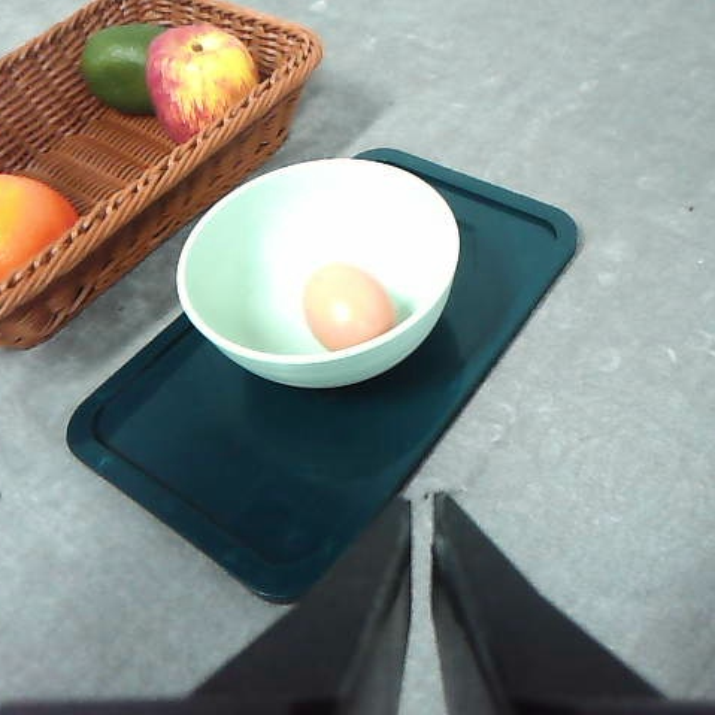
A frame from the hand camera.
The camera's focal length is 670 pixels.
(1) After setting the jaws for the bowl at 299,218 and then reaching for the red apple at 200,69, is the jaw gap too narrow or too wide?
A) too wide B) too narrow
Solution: A)
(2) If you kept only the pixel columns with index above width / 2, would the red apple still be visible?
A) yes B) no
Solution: B)
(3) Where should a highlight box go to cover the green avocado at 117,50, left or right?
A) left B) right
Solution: A)
